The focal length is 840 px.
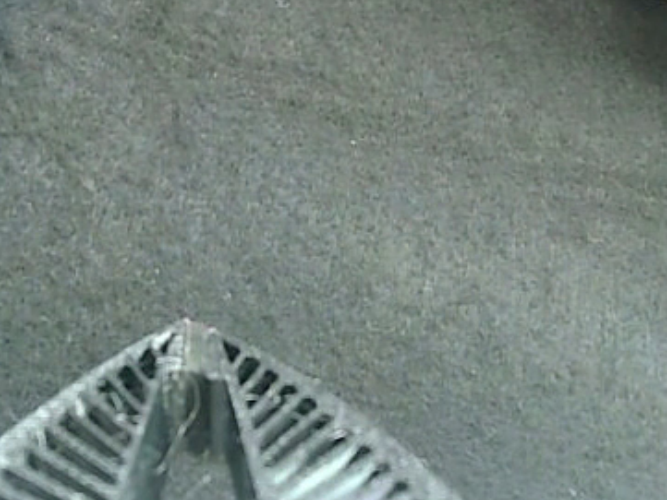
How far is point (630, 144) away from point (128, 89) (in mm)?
124

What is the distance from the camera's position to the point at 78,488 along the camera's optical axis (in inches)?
3.67

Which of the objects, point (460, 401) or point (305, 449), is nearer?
point (305, 449)

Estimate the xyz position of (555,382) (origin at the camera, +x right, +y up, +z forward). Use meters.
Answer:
(0.047, -0.028, 0.189)

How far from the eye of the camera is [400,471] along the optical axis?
0.320 ft

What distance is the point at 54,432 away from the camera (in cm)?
9.9

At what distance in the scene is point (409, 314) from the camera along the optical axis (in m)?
0.188

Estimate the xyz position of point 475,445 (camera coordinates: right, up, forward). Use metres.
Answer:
(0.029, -0.040, 0.180)

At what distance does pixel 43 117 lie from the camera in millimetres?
187

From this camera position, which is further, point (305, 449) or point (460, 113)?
point (460, 113)

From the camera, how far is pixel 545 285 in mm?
197

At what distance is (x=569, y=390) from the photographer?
0.189m

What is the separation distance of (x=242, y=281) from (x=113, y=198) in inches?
1.36

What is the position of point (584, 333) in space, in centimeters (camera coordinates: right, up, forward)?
(5.5, -1.8, 19.5)

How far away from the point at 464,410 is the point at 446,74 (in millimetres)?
84

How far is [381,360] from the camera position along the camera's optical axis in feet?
0.600

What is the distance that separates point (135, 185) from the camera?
0.186m

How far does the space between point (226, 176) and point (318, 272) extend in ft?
0.101

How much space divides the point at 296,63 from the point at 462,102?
0.139 ft

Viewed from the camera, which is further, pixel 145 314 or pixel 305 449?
pixel 145 314

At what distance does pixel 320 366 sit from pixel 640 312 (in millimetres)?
75
